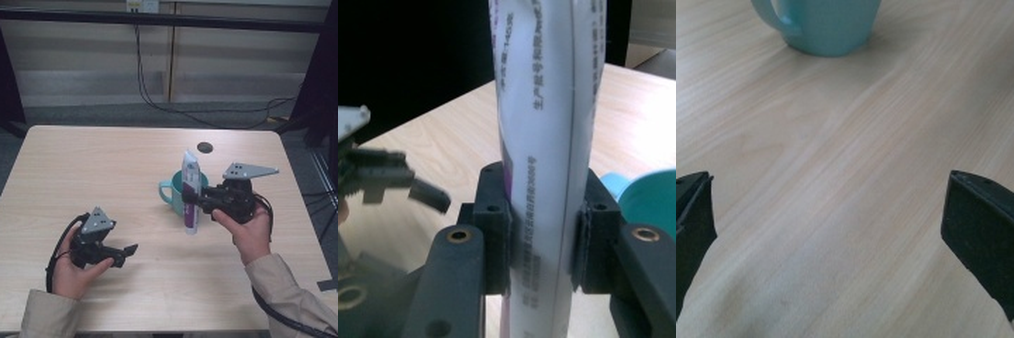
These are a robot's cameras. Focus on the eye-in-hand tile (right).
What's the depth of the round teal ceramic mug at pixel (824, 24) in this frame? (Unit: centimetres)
It's roughly 20.6 centimetres from the lens.
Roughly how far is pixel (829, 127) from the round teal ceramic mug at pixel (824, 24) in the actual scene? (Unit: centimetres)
Roughly 7.5 centimetres.
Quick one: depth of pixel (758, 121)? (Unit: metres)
Looks like 0.182 metres.
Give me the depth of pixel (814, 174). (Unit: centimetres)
Estimated at 16.6 centimetres.
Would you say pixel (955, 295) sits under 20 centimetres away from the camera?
yes
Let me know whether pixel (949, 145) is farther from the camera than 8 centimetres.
yes
